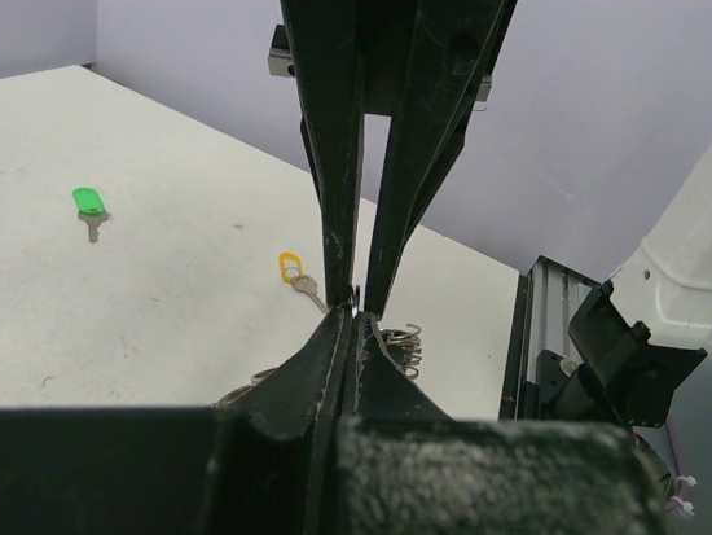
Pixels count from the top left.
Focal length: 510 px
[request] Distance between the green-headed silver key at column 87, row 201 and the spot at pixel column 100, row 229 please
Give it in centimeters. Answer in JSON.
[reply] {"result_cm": 4.2}
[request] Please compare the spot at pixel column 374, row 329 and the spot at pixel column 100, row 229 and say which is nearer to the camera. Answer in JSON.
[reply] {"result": "spot at pixel column 374, row 329"}
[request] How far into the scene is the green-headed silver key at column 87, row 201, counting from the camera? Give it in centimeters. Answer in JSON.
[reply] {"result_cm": 50.4}
